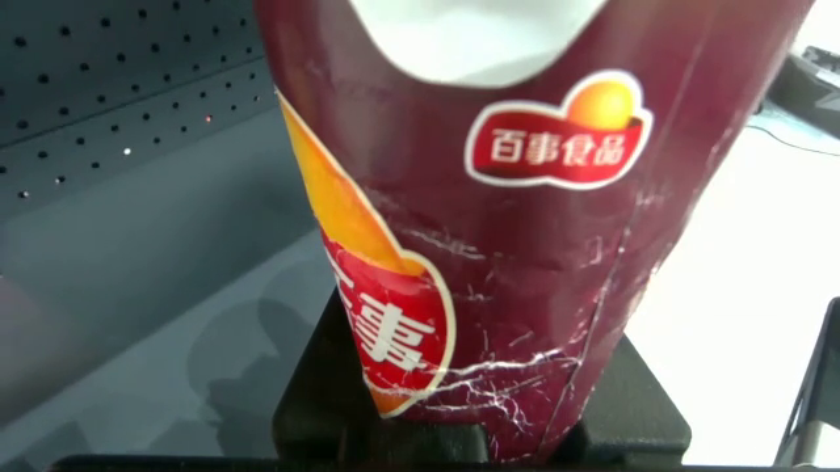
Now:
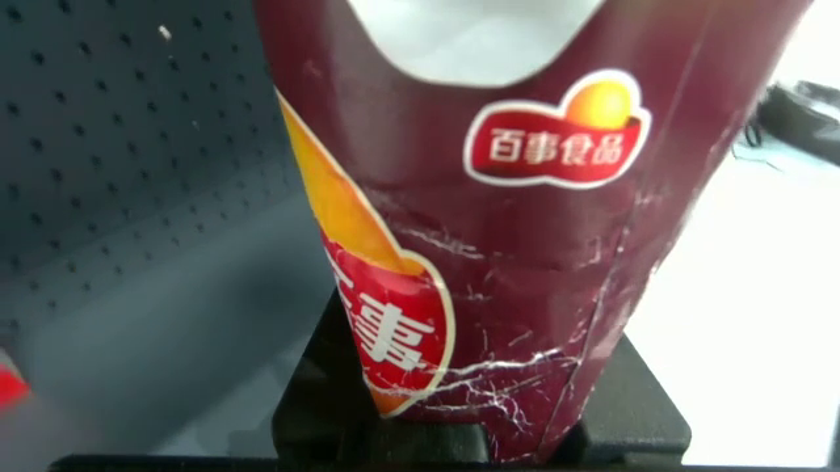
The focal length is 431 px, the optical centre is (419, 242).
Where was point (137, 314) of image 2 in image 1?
[112, 209]
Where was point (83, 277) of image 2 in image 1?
[52, 162]
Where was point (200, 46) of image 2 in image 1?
out of view
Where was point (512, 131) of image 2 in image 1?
moved
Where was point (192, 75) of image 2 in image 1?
out of view
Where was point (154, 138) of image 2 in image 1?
[134, 13]
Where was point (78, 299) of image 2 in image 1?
[47, 186]
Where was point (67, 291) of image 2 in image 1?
[35, 175]
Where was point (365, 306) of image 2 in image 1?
on the gripper
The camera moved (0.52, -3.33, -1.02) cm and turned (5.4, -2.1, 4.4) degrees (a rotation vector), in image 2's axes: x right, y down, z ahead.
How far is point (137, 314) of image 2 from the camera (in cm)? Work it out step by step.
Same point in image 1: (112, 209)
Lens distortion: small
With the camera's turn undone = (112, 209) rotated by (-5.4, 2.1, -4.4) degrees = (135, 272)
Disparity in y = 272 - 314 = -42 px
Pixels from centre = 272 - 242 = 30 px
Depth = (focal length · move down - pixels from centre · move ahead) / disparity = (431 · (-3.33) - 30 · (-1.02)) / (-42) = (-1435.23 - (-30.6)) / (-42) = -1404.63 / (-42) = 33.4 cm
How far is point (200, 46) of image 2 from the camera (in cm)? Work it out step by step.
Same point in image 1: out of view, so can't triangulate
Estimated depth ≈ 29.7 cm
